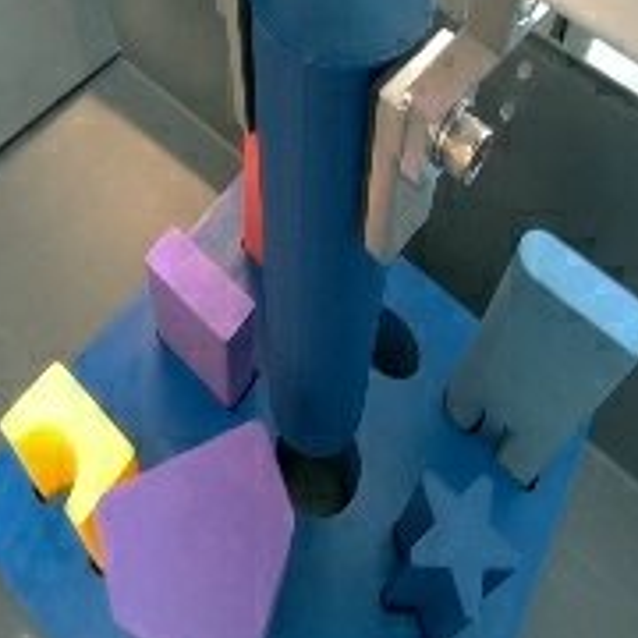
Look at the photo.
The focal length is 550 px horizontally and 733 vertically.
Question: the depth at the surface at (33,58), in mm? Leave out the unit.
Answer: 405

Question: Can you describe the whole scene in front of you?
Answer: A blue board with shaped holes holds several colourful blocks, including purple, yellow and blue ones. A tall blue cylinder stands in front of you, with a metal bracket and bolt close beside it. The surroundings are mostly plain grey surfaces.

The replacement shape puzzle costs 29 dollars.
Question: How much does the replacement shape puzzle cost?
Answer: The replacement shape puzzle costs 29 dollars.

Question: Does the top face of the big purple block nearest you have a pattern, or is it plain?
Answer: It is plain, with no pattern on it.

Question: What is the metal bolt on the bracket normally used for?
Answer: Fastening parts together

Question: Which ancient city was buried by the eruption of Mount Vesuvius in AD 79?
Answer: Pompeii was buried by the eruption of Mount Vesuvius in AD 79.

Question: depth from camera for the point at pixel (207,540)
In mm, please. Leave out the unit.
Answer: 158

